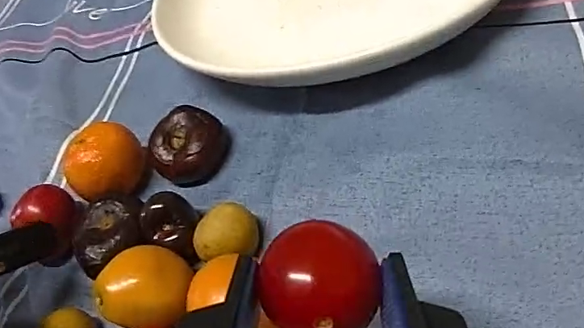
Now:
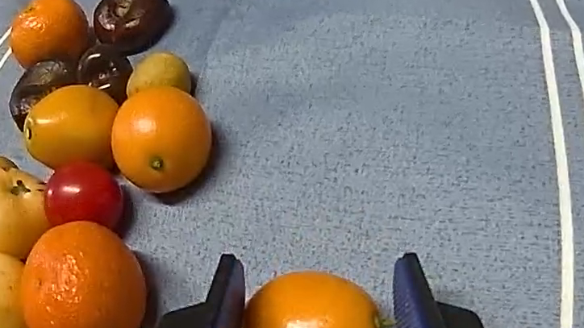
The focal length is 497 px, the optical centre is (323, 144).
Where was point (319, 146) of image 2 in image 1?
hidden
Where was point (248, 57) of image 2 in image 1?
[314, 202]
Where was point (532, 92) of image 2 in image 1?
out of view
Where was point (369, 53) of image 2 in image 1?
[438, 199]
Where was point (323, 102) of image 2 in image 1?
hidden
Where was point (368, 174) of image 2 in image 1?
out of view
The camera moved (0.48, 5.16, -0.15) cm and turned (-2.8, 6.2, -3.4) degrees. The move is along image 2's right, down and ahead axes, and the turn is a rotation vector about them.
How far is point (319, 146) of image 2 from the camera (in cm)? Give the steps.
Same point in image 1: hidden, so can't triangulate
Estimated depth ≈ 17.7 cm
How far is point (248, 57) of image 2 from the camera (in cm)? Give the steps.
Same point in image 1: (314, 202)
Lens distortion: small
Without the rotation = (314, 202) rotated by (2.8, -6.2, 3.4) degrees = (257, 176)
Parallax in y = 176 - 57 = 119 px
Pixels from centre = 176 - 144 = 32 px
Depth = (focal length × move down - pixels from centre × move ahead) / parallax = (497 × 5.16 - 32 × (-0.15)) / 119 = (2564.52 - (-4.8)) / 119 = 2569.32 / 119 = 21.6 cm
